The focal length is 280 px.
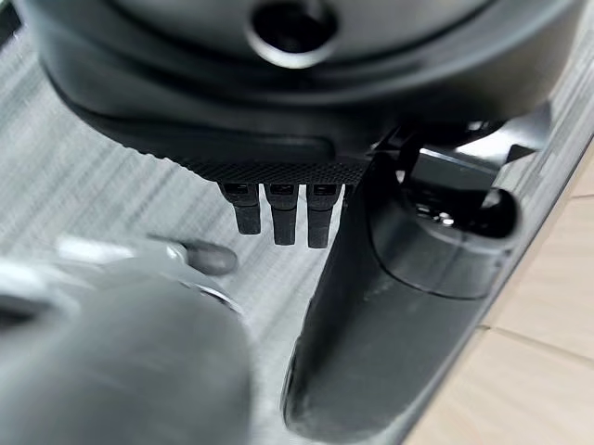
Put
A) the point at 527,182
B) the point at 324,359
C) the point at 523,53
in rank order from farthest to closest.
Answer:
the point at 527,182, the point at 324,359, the point at 523,53

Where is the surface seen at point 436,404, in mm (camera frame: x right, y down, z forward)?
(289, 391, 640)

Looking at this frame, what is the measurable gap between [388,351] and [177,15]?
7.4 centimetres

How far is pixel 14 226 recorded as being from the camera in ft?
1.53

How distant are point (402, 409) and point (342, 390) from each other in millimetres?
24

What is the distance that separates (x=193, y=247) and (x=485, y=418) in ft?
2.12

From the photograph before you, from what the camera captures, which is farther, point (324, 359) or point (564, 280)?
point (564, 280)

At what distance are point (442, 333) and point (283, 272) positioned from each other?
0.53 m

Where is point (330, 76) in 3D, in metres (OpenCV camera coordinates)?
(0.003, -0.023, 0.042)

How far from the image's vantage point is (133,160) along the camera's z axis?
0.50 metres

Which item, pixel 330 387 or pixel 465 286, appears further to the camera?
pixel 330 387

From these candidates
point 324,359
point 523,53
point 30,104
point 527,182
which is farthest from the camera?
point 527,182

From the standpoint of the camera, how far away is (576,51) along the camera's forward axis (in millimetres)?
695

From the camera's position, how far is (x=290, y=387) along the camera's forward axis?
0.298 ft

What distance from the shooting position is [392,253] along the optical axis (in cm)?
5.1

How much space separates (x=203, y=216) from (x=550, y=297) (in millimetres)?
709

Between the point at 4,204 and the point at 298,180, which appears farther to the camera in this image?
the point at 4,204

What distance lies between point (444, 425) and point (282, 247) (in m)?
0.52

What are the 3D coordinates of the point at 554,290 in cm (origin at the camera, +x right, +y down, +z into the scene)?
(49.7, 11.7, 56.9)

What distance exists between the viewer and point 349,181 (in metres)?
0.08

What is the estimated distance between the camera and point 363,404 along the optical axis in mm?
81

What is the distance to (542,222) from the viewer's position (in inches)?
27.82

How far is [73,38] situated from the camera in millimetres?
41
